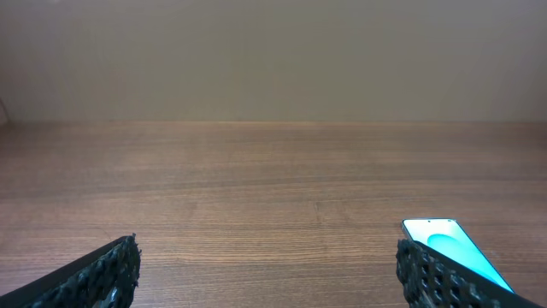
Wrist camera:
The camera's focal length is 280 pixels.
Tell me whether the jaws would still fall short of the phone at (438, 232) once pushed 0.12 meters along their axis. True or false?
True
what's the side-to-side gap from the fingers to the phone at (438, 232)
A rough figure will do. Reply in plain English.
Lining my fingers up with the phone at (438, 232) takes a sideways move of 20 centimeters to the right.
